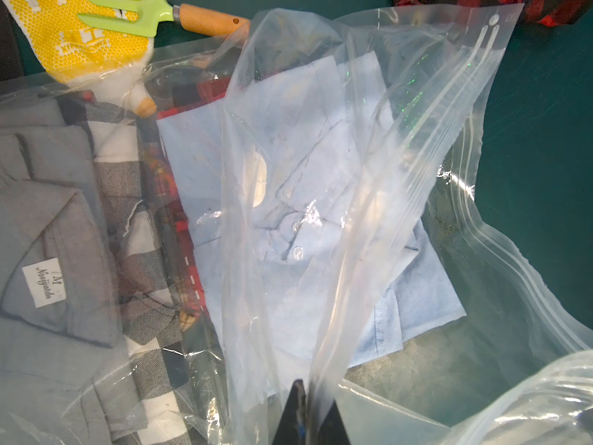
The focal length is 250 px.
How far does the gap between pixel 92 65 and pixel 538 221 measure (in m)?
0.554

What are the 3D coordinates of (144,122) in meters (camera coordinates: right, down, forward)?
(-0.148, -0.091, 0.256)

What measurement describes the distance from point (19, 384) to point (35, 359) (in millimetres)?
22

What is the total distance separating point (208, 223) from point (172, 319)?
0.084 m

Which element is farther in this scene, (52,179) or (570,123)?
(570,123)

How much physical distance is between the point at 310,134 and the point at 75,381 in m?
0.266

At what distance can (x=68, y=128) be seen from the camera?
0.235 metres

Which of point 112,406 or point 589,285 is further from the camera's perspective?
point 589,285

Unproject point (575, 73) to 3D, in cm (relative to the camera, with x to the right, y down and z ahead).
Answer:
(39.0, -19.4, 32.4)

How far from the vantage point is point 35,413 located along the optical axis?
0.204 meters

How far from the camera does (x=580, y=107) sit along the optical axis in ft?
1.050

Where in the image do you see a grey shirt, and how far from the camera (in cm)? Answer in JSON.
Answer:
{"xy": [17, 193], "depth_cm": 21.5}

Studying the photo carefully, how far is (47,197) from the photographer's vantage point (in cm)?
21.6

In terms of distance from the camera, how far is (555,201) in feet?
1.002

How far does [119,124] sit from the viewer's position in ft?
0.823

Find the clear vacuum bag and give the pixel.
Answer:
(459,155)

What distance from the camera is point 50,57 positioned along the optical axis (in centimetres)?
28.2

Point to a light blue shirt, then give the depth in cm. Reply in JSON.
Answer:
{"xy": [304, 161], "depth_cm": 22.2}

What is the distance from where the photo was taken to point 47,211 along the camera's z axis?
0.704ft
